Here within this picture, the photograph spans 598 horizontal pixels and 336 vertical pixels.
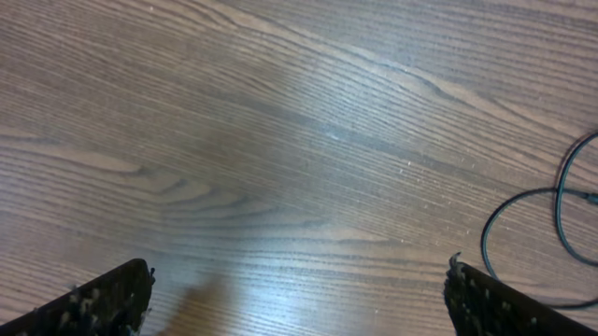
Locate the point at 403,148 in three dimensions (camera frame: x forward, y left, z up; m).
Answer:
(0.293, -0.100, 0.019)

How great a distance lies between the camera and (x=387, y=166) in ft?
0.971

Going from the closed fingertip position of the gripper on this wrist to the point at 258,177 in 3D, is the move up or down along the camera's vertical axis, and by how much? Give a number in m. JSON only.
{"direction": "up", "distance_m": 0.025}

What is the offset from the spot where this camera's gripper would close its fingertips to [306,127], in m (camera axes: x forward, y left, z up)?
(0.191, -0.007, 0.073)

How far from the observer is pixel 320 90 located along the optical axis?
28.1 cm

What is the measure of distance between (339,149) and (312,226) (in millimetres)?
81

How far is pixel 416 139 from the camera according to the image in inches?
11.51

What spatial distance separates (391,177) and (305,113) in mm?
105

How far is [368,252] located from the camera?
0.311m

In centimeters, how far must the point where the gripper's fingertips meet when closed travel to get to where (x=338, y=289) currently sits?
24.4

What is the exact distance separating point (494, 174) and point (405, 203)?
95 mm

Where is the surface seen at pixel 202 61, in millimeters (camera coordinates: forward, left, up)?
(272, 88, 97)

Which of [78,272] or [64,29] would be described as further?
[78,272]

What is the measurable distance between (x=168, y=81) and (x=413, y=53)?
0.225 metres

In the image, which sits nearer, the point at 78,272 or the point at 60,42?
the point at 60,42

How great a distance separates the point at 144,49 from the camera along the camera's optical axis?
26.8 centimetres

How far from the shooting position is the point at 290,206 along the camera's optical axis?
11.76 inches

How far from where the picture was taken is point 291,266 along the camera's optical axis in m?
0.310

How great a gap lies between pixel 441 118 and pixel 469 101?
1.21 inches

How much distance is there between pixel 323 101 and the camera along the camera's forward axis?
28.2 centimetres

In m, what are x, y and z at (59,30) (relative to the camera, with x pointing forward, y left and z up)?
(0.262, 0.210, 0.121)

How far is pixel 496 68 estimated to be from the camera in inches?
11.16

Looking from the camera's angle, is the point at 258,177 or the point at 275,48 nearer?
the point at 275,48

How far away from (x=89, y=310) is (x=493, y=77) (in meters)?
0.339

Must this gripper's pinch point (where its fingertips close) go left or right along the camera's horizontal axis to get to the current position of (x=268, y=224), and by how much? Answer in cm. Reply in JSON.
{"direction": "left", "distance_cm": 3.0}
